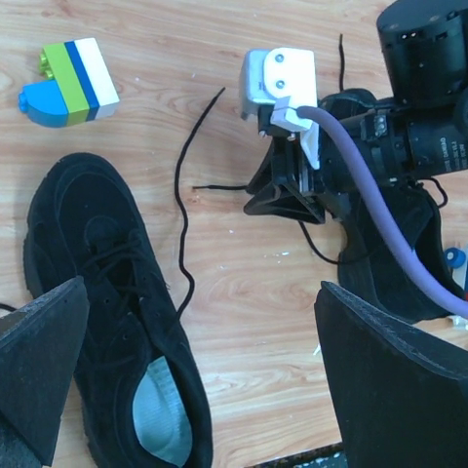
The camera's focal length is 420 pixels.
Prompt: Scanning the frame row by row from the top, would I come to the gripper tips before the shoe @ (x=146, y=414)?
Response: yes

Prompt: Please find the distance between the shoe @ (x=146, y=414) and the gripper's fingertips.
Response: ~22.9 cm

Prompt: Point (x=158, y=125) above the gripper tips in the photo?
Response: yes

